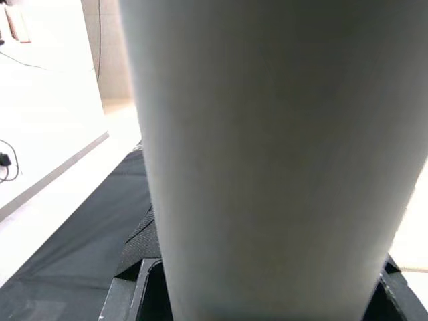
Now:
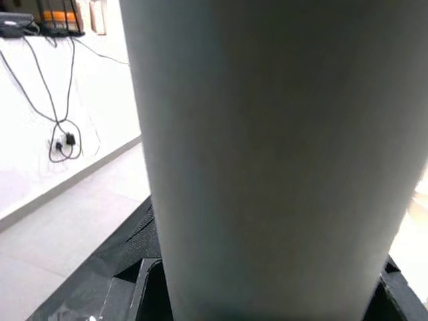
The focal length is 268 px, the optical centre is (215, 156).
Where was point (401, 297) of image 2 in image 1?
on the gripper
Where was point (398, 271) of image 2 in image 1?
on the gripper
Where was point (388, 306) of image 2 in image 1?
on the gripper
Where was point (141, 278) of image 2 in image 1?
on the gripper
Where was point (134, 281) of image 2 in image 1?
on the gripper
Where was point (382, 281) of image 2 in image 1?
on the gripper
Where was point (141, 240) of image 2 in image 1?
on the gripper
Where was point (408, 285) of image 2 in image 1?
on the gripper
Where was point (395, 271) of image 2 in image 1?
on the gripper
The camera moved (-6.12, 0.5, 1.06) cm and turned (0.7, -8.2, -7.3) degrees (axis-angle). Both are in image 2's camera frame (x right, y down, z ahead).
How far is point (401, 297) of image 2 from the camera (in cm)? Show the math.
In image 1: it moves with the camera, so can't triangulate
Depth ≈ 6.1 cm
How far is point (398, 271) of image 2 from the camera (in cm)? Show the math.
In image 1: it moves with the camera, so can't triangulate
Depth ≈ 6.5 cm
